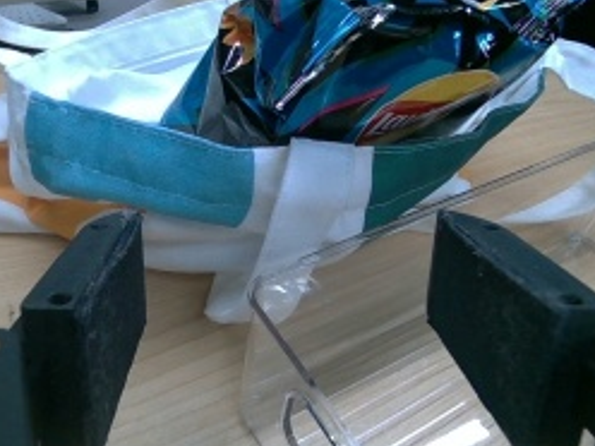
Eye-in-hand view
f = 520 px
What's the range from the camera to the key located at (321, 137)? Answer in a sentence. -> I don't see the key anywhere in the frame.
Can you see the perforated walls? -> No.
